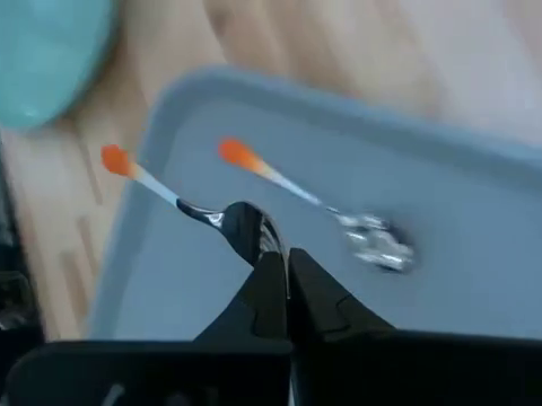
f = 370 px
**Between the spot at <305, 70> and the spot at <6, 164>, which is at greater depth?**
the spot at <6, 164>

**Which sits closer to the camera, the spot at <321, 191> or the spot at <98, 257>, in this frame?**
the spot at <321, 191>

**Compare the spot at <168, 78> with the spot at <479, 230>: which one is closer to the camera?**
the spot at <479, 230>

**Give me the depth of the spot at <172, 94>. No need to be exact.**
roughly 12 in

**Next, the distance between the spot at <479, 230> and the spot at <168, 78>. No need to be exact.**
roughly 11 in

